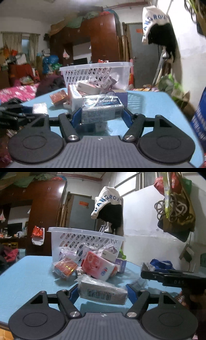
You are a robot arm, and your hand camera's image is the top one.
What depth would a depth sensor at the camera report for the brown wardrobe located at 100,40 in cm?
240 cm
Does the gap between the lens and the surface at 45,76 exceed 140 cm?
yes
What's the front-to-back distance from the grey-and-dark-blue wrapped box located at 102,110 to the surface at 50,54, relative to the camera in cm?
315 cm
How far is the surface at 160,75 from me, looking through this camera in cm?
150 cm
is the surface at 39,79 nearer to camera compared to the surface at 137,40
no
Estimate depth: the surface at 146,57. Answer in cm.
234 cm
